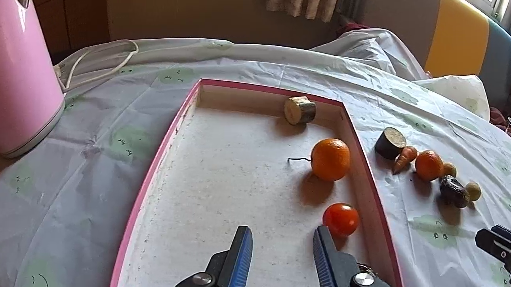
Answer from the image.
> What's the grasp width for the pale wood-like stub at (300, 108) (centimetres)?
About 4 centimetres
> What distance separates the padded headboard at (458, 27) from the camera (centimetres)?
About 80 centimetres
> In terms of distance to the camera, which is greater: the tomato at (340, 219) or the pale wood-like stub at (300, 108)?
The pale wood-like stub
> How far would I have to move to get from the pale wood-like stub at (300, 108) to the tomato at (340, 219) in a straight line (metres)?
About 0.14 metres
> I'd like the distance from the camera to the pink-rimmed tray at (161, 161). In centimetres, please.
About 19 centimetres
